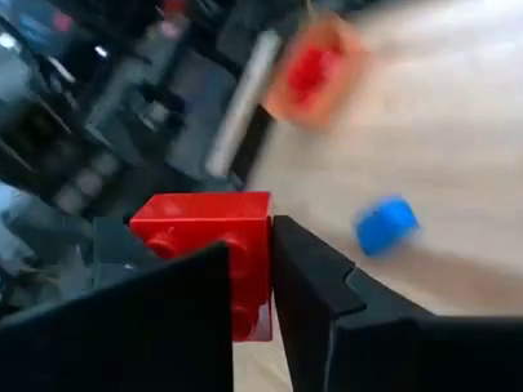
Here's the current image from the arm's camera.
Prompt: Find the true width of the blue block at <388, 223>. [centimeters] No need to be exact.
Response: 4cm

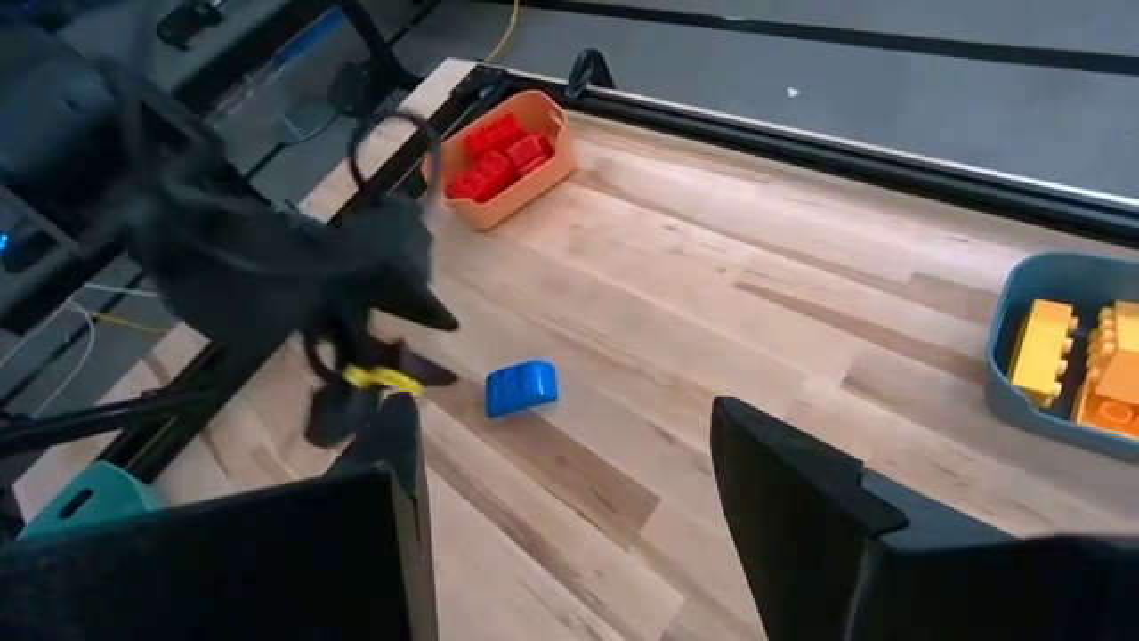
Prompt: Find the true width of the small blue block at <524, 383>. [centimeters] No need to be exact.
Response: 4cm

